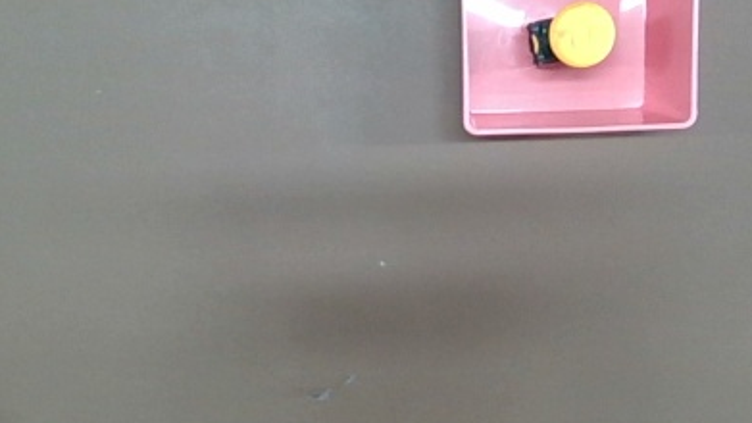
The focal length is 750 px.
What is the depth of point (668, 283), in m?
0.55
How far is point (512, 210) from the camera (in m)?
0.54
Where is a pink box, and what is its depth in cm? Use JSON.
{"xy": [645, 87], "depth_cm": 52.3}
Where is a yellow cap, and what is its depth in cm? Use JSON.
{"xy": [581, 29], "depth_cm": 44.1}
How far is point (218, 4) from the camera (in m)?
0.52
